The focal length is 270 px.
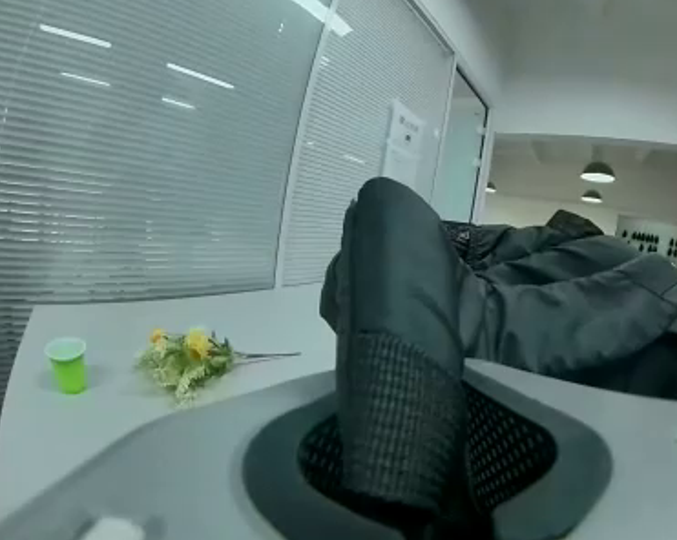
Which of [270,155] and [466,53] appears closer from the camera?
[270,155]

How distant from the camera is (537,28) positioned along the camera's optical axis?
5.689 ft

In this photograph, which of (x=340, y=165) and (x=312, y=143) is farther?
(x=340, y=165)

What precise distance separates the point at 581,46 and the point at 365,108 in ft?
8.562

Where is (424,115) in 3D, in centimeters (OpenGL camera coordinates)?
(49.9, 96.1, -148.4)

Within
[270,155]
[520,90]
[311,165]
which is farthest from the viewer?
[520,90]

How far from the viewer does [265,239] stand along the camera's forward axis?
105.4cm

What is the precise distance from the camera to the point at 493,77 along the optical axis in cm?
197.6

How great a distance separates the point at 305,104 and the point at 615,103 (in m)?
2.718

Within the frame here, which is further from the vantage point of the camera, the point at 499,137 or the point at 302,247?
the point at 499,137

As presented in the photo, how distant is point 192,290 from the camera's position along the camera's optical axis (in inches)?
36.23

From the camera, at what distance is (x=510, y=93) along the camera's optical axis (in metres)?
2.088

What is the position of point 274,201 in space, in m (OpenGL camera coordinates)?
(-0.244, 0.250, -1.032)

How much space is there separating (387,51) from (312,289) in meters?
1.233

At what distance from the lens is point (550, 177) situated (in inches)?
122.44

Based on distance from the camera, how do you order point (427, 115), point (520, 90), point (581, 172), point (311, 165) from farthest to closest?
point (581, 172)
point (520, 90)
point (427, 115)
point (311, 165)

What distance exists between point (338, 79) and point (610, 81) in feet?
8.615

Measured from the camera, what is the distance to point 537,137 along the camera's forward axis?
2.024 metres

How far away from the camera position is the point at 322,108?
3.379 feet

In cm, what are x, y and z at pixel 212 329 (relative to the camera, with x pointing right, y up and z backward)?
(-33.0, -15.7, -72.9)

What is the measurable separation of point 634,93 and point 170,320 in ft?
11.373

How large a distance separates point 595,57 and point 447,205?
7.252 feet

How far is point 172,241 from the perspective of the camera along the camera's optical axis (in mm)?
838
